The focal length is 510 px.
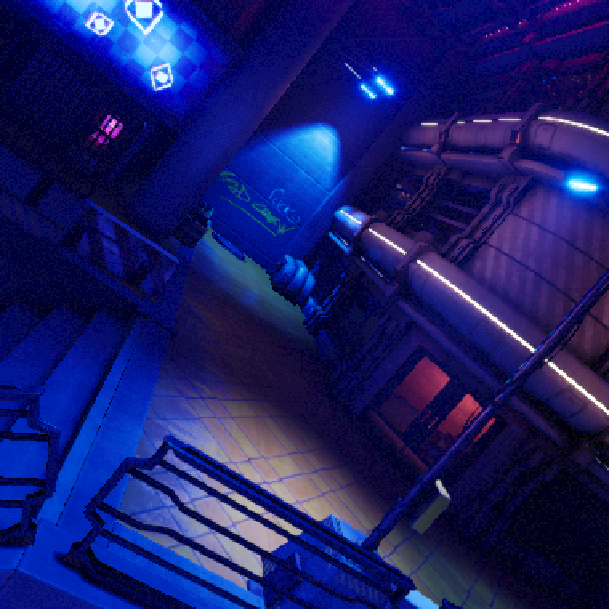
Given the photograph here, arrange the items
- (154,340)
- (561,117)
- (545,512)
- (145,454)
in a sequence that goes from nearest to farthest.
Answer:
(145,454) → (154,340) → (561,117) → (545,512)

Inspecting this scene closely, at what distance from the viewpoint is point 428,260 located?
505 inches

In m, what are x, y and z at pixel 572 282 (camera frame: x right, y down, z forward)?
(6.11, -0.52, 11.41)

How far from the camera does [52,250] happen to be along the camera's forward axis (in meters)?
9.25

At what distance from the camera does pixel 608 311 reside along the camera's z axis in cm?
1130

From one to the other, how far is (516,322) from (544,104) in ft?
19.2

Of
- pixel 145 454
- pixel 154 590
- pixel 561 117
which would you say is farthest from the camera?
pixel 561 117

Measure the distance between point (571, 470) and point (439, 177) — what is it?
1000 cm

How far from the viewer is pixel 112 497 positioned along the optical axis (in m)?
5.36

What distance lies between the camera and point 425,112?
22.0 meters

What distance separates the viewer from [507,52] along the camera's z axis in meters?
18.2

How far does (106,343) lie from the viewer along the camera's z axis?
8723mm

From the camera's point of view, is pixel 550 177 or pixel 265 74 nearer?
pixel 550 177

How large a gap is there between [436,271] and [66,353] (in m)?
8.28

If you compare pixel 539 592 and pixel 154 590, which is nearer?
pixel 154 590

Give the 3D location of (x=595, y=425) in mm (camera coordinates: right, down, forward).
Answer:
(6142, 2510, 10771)

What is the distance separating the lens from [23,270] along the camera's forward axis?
30.7ft

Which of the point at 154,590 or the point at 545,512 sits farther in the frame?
the point at 545,512

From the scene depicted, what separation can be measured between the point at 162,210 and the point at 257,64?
500cm

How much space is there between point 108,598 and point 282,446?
5.32 meters

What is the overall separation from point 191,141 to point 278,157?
7992 millimetres

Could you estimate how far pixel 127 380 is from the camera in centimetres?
735

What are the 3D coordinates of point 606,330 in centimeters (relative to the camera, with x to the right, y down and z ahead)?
(681, 56, 1135)
